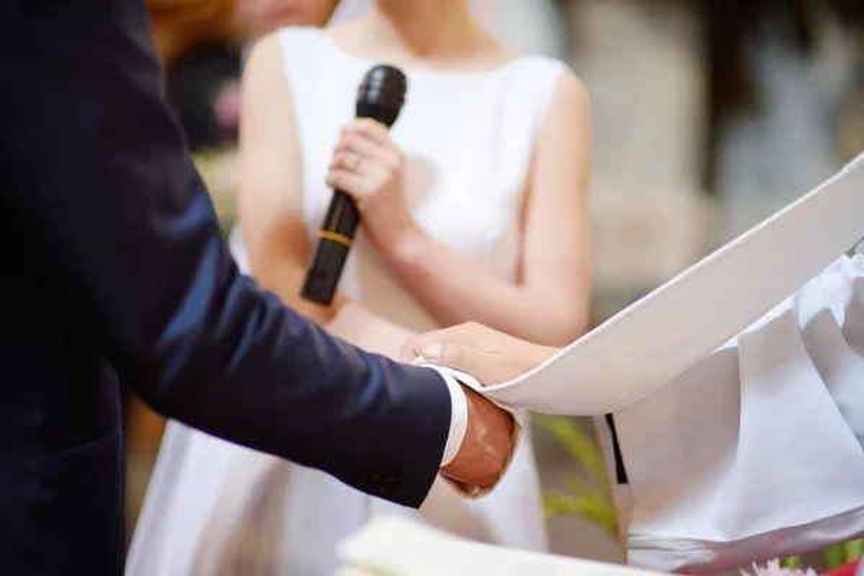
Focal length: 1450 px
the microphone at [342, 206] camera depth: 1.45 meters.
the surface at [7, 154] camera depth: 1.08 meters.
the white shirt cuff at [454, 416] camera depth: 1.25 meters.
the surface at [54, 412] camera depth: 1.15 meters.
the surface at [566, 94] camera depth: 1.59 meters.
the surface at [490, 244] camera depth: 1.52 meters.
